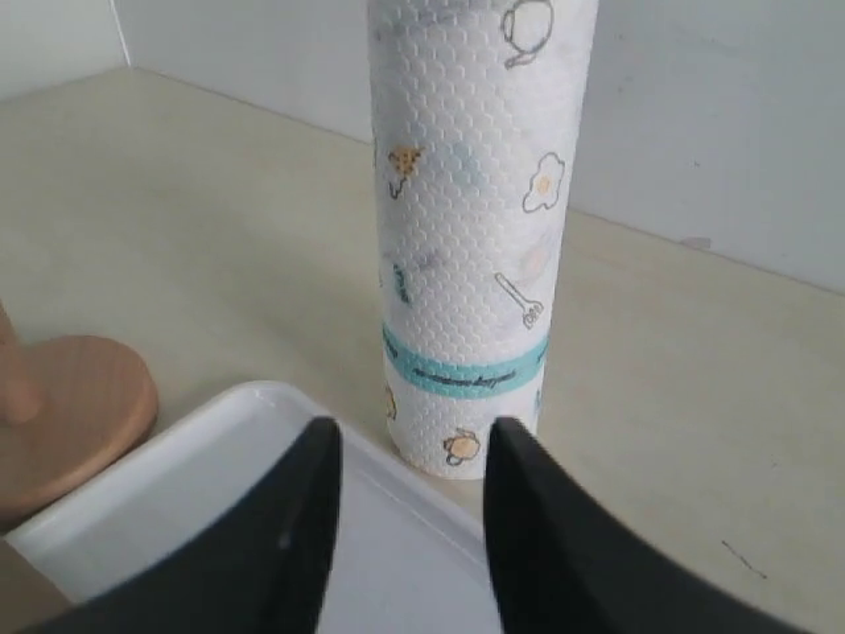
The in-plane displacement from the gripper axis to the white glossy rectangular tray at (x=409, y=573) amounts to 0.3 centimeters to the left and 14.3 centimeters down.
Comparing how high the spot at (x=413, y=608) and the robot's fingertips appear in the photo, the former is lower.
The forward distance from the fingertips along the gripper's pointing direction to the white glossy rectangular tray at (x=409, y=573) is 12.2 centimeters.
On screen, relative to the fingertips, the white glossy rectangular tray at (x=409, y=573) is lower.
